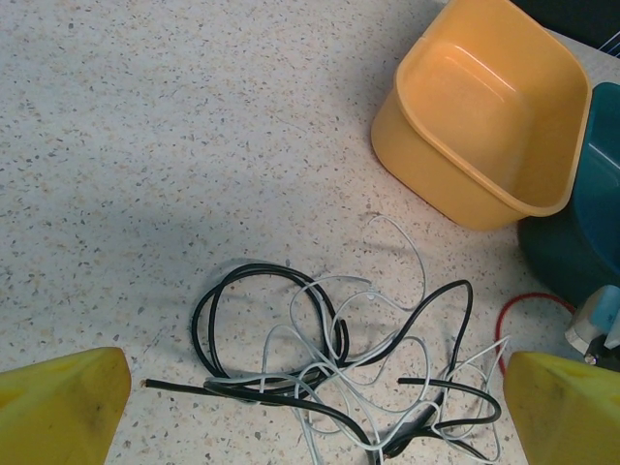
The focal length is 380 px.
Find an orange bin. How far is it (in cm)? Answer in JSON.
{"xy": [479, 126], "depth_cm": 38.3}
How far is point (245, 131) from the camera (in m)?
0.29
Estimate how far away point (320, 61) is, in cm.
34.5
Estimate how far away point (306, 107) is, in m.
0.32
